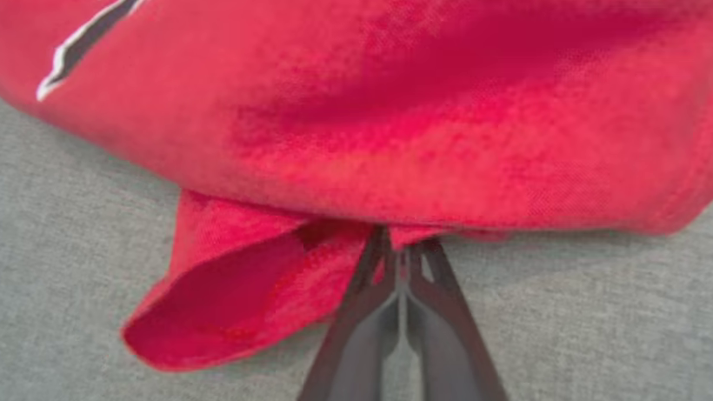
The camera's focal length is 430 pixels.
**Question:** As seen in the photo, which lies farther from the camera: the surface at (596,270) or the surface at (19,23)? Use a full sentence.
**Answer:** Of the surface at (596,270) and the surface at (19,23), the more distant from the viewpoint is the surface at (19,23).

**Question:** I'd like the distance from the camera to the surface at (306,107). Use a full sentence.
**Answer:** The scene depth at the surface at (306,107) is 3.3 inches.

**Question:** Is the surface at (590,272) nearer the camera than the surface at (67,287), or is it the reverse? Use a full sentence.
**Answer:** From the camera's viewpoint, the closer of the surface at (590,272) and the surface at (67,287) is the surface at (590,272).

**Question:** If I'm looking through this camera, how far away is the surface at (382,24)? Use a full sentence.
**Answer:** The surface at (382,24) sits 2.9 inches from the camera.

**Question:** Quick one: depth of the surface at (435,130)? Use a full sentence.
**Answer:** The picture puts the surface at (435,130) at a depth of 3.6 inches.

